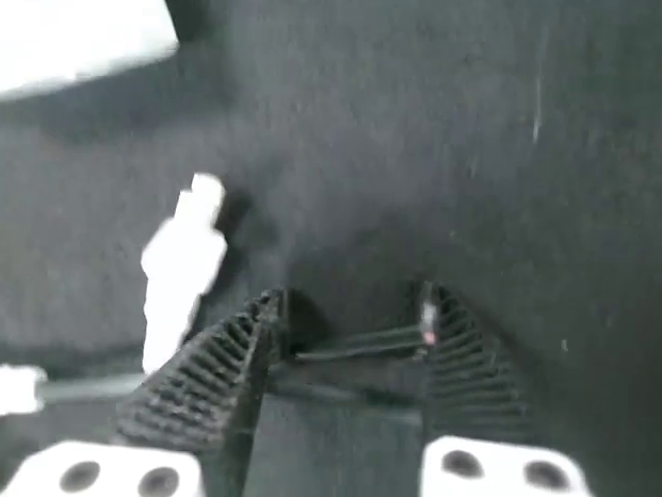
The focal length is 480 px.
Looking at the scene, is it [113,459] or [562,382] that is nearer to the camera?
[113,459]

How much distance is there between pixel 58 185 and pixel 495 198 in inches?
4.11

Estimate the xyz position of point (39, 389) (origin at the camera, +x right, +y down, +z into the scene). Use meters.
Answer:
(-0.072, 0.035, 0.120)

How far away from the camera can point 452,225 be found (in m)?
0.113

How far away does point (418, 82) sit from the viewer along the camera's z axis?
0.108m

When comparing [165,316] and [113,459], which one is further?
[165,316]

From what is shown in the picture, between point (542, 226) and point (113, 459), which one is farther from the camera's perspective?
point (542, 226)

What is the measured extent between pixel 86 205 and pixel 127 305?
1.05 inches

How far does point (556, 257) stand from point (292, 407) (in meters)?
0.074

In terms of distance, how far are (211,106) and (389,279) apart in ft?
0.192

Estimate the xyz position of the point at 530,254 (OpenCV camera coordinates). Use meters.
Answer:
(0.046, 0.001, 0.113)

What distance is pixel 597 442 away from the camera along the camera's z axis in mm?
121

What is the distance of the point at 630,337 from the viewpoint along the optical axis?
11.5cm

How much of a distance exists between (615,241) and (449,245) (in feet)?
0.121

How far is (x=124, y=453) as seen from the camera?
0.256ft

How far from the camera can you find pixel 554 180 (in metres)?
0.110

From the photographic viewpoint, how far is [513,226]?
0.112m

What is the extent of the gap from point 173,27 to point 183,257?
5.2cm

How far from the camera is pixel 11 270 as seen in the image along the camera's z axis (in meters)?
0.123

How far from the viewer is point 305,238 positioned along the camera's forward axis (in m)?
0.116

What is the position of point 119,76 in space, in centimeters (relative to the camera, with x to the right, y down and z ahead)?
(-4.9, -4.0, 11.2)
